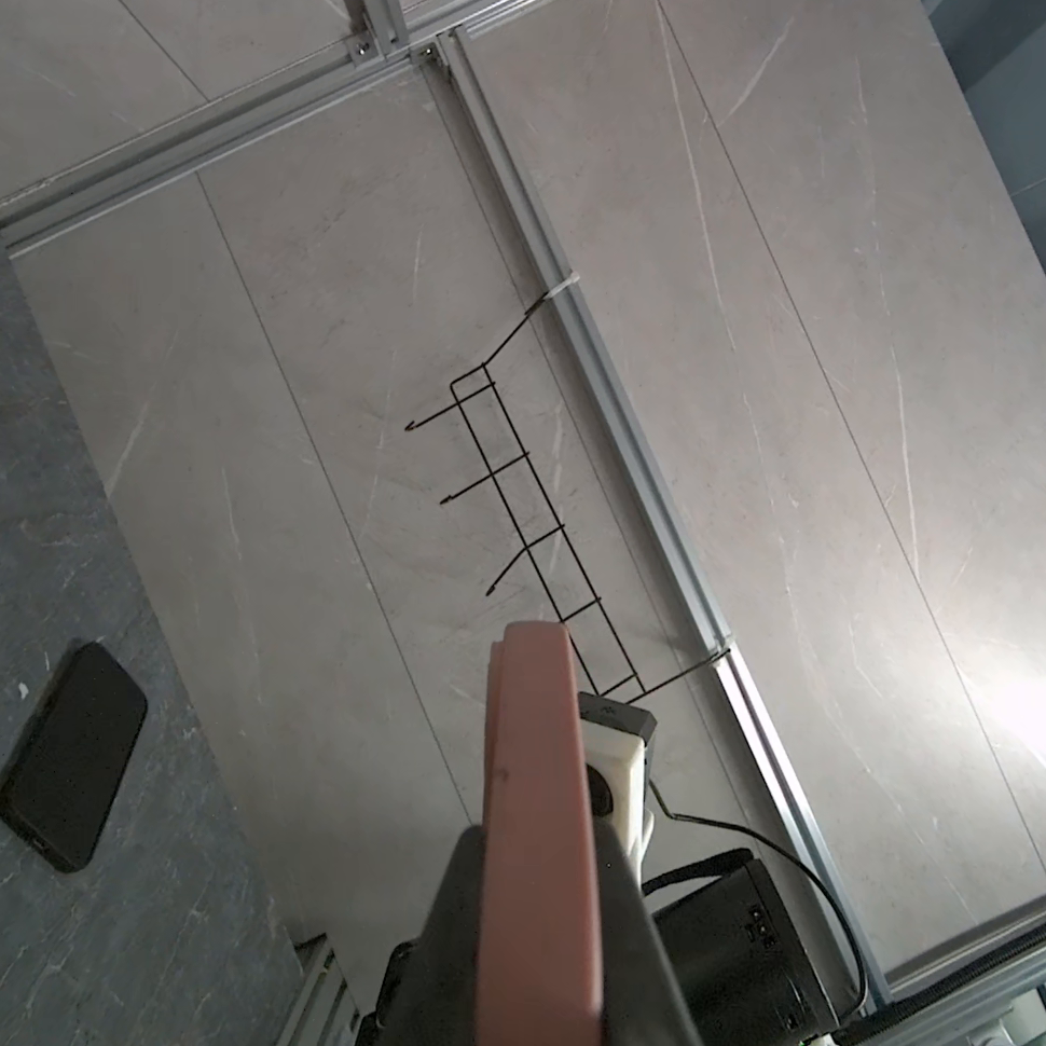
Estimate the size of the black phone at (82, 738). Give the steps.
Physical size: about 14.4 cm
Edges: (34, 847), (116, 662)
Size in pixels = sqrt((116 - 34)^2 + (847 - 662)^2) = 202 px
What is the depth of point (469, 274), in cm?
74.5
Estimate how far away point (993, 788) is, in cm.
72.3
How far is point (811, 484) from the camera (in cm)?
73.7
